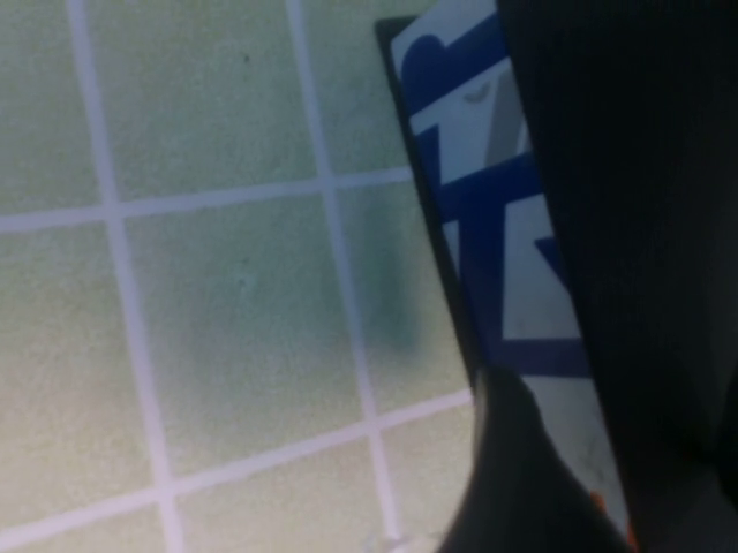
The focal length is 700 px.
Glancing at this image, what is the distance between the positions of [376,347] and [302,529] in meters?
0.036

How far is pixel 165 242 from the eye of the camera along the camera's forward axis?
120 millimetres

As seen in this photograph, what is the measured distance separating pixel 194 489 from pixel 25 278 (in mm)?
44

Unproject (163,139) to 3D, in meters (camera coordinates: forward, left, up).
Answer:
(0.122, 0.035, 0.026)

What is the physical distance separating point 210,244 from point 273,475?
0.140 feet

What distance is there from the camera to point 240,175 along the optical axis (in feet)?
0.417

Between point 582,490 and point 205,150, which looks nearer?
point 582,490

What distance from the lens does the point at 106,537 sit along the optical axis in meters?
0.114

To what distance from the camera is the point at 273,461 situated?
4.93 inches

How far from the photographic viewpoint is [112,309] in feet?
0.381

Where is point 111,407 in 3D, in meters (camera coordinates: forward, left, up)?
(0.115, 0.042, -0.019)

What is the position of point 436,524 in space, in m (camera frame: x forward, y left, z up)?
(0.138, -0.014, -0.046)

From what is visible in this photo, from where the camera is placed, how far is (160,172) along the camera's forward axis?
12.1 cm

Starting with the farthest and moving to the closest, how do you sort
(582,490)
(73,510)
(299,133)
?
(299,133) > (73,510) > (582,490)

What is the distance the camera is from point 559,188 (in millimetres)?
110

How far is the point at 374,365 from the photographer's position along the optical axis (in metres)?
0.135

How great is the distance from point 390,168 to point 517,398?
0.059m

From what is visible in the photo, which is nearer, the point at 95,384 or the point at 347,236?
the point at 95,384

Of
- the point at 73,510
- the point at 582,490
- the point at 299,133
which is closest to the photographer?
the point at 582,490

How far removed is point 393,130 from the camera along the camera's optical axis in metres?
0.142

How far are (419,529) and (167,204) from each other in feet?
0.256

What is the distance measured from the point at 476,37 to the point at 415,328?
0.183 ft
